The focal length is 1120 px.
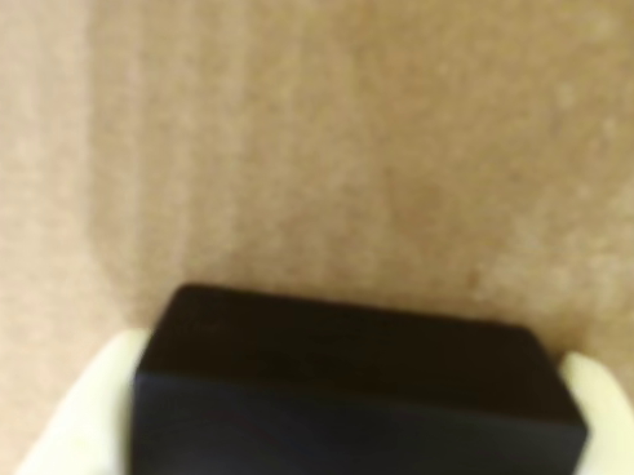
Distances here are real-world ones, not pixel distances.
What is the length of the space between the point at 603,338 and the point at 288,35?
4.4 cm

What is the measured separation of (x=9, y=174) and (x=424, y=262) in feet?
0.126

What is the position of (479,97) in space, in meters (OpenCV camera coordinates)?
(0.014, -0.012, 0.095)

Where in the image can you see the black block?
[353,418]

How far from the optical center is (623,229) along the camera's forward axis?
0.336ft

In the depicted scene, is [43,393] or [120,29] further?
[43,393]

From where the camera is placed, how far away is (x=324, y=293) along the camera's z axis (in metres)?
0.106

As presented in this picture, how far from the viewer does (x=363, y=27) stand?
92mm

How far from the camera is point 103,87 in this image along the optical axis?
95mm

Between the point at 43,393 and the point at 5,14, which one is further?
the point at 43,393

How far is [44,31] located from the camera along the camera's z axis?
9.3 cm

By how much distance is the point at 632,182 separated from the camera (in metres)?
0.100

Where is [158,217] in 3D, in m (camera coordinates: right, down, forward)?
(-0.014, -0.002, 0.102)

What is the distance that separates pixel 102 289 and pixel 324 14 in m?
0.035

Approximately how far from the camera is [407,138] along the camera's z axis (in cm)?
9.8

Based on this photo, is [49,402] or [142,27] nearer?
[142,27]

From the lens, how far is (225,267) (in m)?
0.105

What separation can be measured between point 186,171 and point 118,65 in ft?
0.037
